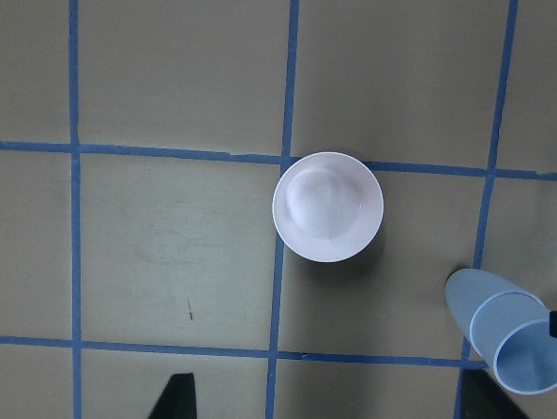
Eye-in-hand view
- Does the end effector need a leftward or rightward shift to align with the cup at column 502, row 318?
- right
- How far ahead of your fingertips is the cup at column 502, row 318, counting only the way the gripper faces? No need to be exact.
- 23 cm
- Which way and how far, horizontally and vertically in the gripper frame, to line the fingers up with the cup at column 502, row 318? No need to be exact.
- right: 18 cm, down: 5 cm
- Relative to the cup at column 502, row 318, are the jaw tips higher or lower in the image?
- lower
